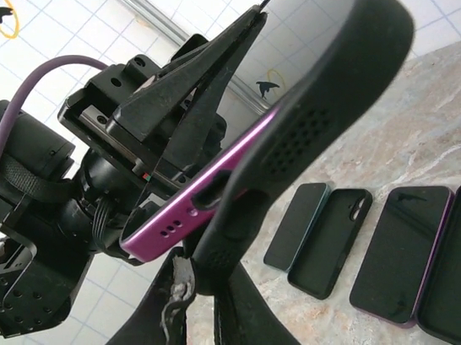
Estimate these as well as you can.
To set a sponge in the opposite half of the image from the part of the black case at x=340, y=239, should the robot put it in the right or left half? left
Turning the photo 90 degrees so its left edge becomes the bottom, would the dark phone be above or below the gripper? above
